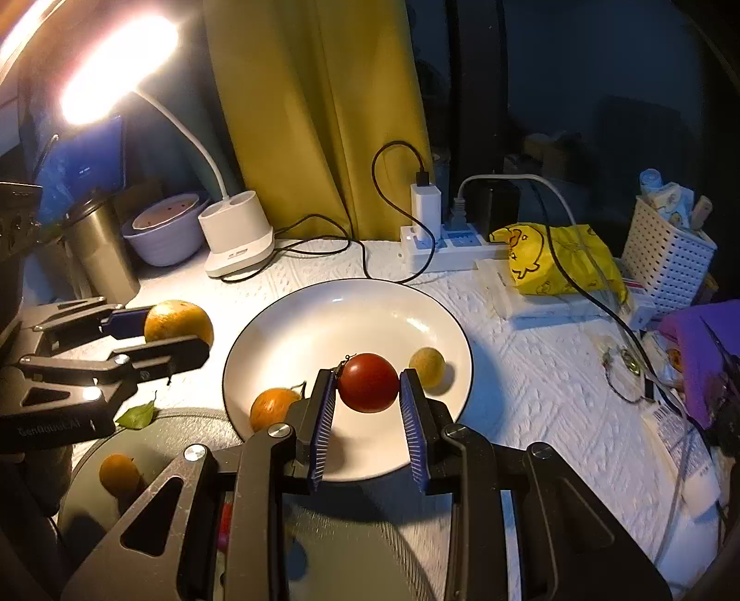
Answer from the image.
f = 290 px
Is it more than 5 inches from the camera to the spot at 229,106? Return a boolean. true
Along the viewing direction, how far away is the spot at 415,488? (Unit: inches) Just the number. 5.6
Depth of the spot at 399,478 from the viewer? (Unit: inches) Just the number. 5.9
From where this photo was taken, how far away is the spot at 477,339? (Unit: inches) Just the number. 9.0
